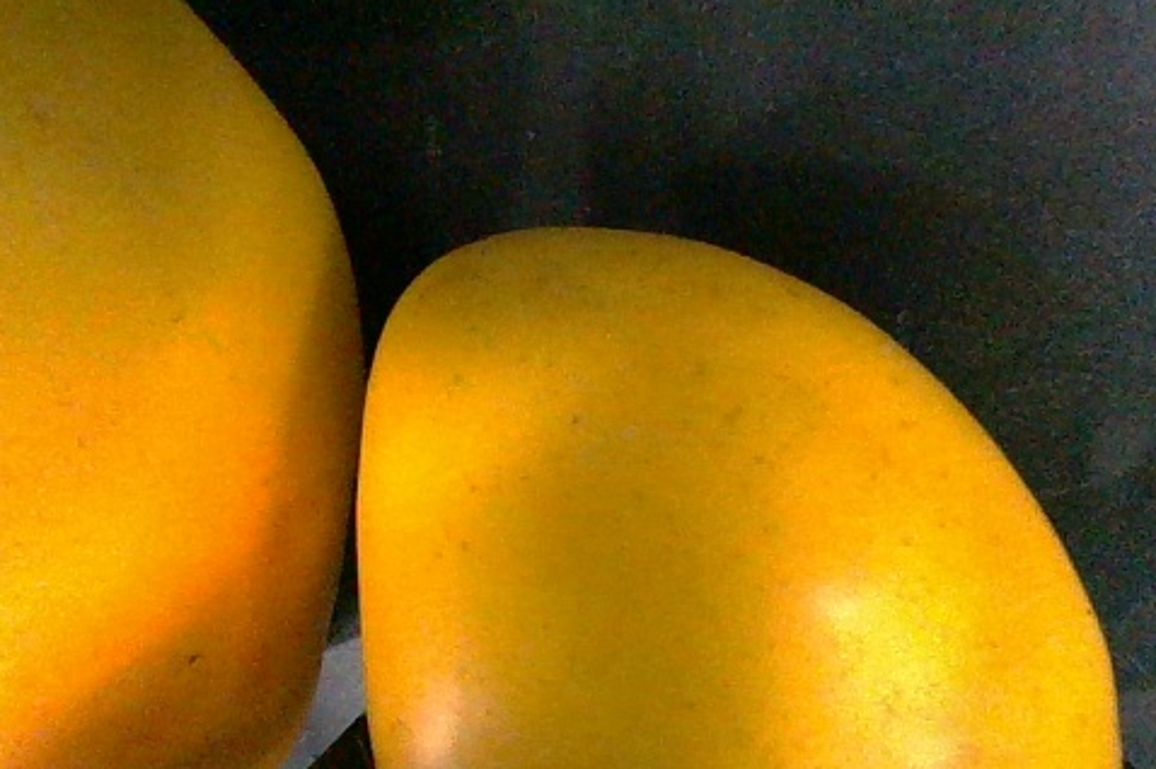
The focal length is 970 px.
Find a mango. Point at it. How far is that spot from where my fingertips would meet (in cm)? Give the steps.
Where the fingertips would meet: at (712, 726), depth ≈ 10.0 cm
Mango: at (731, 671), depth ≈ 6.3 cm
Ahead = object depth − fingertip depth = 6.3 − 10.0 = -3.7 cm
Right of the fingertips ≈ -0.2 cm
Down from the fingertips ≈ -1.2 cm
Distance = √(ahead² + right² + down²) = √((-3.7)² + (-0.2)² + (-1.2)²) = 3.9 cm
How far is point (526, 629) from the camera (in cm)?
6.5
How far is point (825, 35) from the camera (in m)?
0.09
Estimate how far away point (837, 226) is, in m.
0.09
